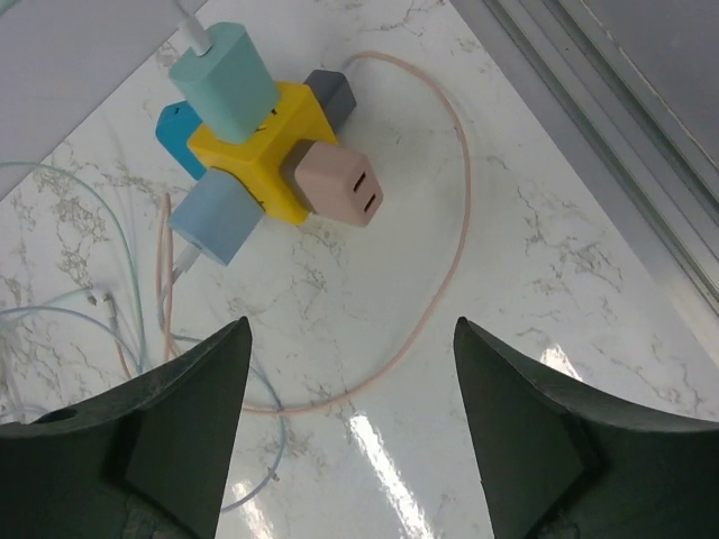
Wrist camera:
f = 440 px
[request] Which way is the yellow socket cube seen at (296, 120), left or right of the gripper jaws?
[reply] Left
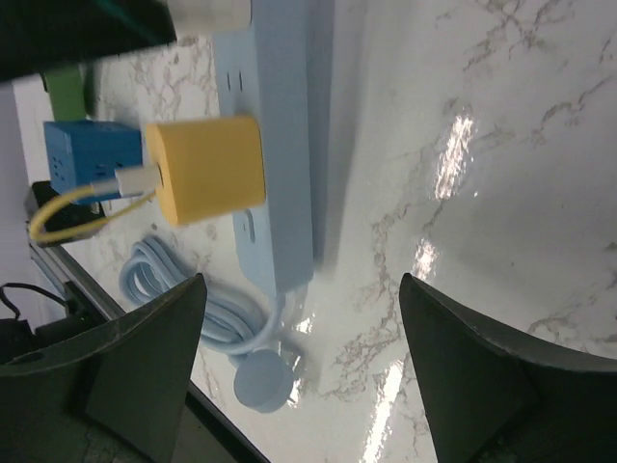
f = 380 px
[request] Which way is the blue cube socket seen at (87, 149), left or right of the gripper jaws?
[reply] Left
